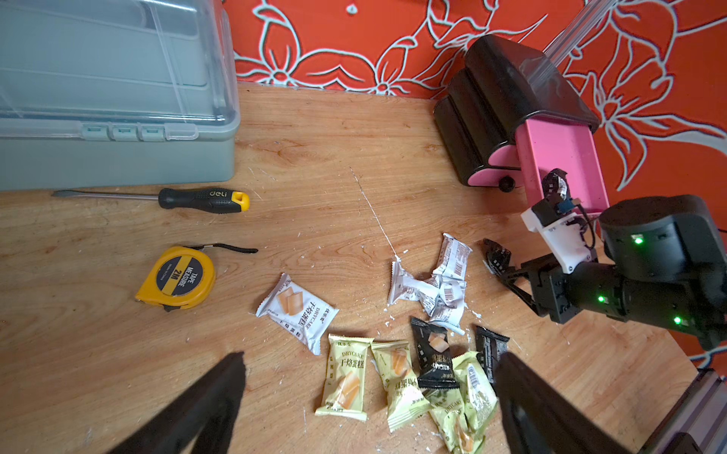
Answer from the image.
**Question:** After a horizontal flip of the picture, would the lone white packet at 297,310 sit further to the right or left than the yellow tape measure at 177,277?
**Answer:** left

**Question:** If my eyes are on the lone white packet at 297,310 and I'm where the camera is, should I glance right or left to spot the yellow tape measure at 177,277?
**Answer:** left

